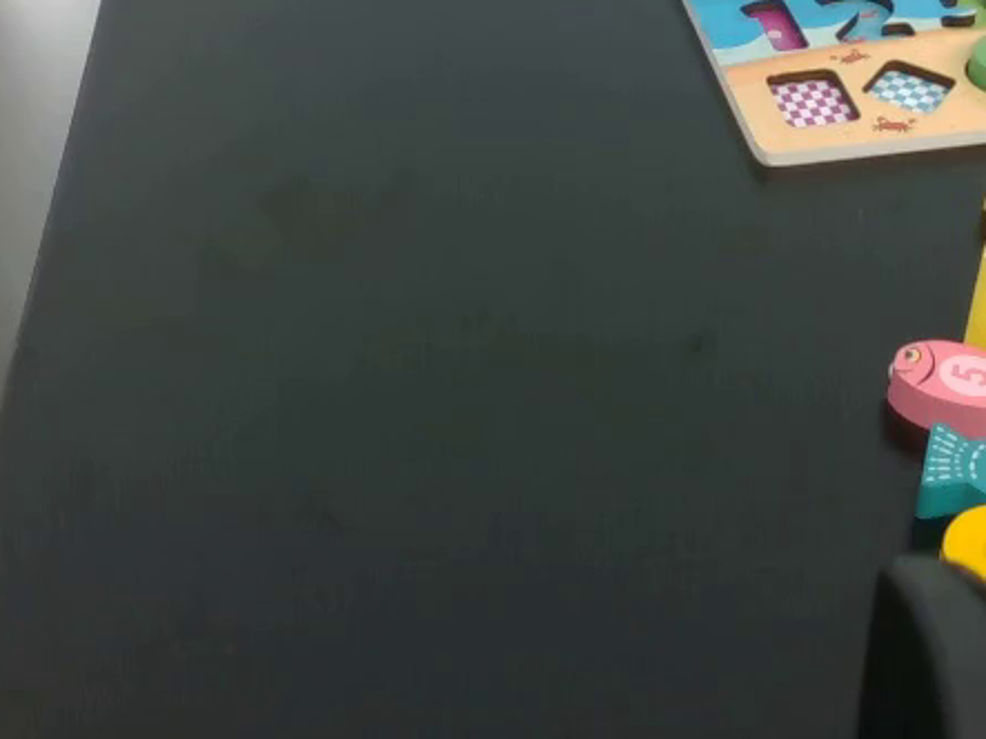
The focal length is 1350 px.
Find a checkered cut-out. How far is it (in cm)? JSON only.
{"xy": [811, 103], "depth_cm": 49.8}
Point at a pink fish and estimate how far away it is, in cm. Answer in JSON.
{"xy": [958, 386], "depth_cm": 36.6}
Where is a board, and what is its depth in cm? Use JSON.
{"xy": [840, 14], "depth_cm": 54.4}
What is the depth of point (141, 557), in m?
0.35
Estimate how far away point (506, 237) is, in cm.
45.1
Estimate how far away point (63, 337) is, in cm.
42.5
